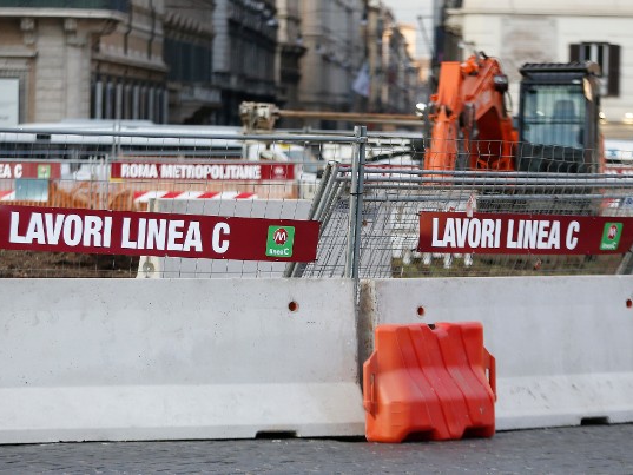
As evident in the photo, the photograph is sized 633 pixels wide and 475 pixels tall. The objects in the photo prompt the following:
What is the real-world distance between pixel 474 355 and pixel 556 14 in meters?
44.4

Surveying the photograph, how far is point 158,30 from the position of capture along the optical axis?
6216cm

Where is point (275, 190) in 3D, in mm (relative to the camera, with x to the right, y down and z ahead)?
(-387, -442, 15768)

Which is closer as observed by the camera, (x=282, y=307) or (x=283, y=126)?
(x=282, y=307)

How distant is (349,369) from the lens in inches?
390

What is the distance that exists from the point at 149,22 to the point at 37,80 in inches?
405

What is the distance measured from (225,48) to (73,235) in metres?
69.0

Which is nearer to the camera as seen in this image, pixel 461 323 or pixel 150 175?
pixel 461 323

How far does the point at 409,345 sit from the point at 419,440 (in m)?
0.54

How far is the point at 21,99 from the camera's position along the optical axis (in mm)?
50141

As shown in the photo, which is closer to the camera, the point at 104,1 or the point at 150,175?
the point at 150,175

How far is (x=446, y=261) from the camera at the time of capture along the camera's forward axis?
11.7 metres

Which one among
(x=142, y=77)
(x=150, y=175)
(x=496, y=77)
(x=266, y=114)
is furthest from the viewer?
(x=142, y=77)

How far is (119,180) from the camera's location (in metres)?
13.8

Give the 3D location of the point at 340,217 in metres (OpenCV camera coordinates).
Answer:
(0.15, -0.13, 10.66)

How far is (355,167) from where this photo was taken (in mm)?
10327

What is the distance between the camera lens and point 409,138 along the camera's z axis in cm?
1261

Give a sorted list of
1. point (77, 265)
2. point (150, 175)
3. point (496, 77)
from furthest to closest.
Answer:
point (496, 77)
point (150, 175)
point (77, 265)

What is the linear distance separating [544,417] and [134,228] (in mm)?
2727

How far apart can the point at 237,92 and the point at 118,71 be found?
24129 millimetres

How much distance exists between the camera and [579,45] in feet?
175

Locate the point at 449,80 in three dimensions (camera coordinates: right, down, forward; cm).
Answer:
(196, -231, 2474)

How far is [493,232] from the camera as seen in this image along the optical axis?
11.1 meters
